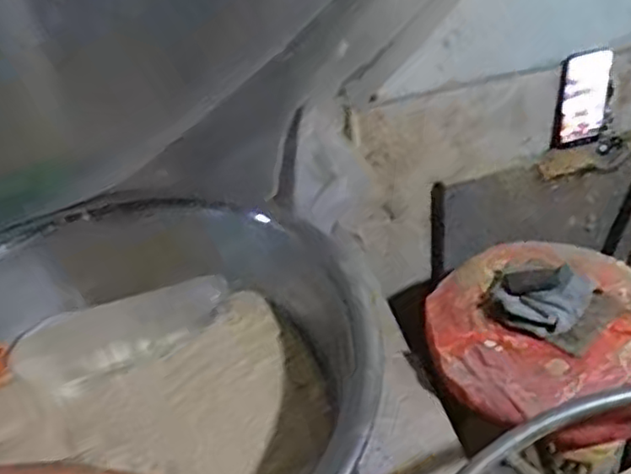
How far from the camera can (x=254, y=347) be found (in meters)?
0.906

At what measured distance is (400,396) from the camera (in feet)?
2.924

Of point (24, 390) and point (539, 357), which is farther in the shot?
point (24, 390)

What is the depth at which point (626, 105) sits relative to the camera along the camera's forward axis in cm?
108.9

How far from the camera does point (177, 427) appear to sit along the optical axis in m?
0.837

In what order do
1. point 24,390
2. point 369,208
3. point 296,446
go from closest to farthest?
point 296,446 → point 24,390 → point 369,208

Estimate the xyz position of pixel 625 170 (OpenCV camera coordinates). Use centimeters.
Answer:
(54.2, -11.6, 116.1)

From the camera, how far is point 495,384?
837 mm

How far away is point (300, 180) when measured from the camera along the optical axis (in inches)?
37.99

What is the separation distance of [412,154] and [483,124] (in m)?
0.121

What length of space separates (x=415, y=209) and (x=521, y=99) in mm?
240

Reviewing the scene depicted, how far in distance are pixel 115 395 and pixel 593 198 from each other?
845mm

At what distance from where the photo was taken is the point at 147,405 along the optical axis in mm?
858

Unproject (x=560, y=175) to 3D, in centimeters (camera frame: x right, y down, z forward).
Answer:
(41.2, -10.3, 112.0)

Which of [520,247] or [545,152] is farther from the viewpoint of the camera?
[545,152]

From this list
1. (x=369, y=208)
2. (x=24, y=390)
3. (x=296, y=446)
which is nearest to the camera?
(x=296, y=446)

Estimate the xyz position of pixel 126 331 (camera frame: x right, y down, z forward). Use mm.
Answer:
(-265, 133, 956)

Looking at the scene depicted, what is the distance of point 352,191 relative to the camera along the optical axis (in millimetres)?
977

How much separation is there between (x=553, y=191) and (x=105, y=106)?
0.728 meters

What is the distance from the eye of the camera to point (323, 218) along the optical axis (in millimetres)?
989

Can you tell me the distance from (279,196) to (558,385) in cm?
45.5

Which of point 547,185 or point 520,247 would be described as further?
point 547,185

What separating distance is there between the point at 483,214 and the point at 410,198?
14.2 cm
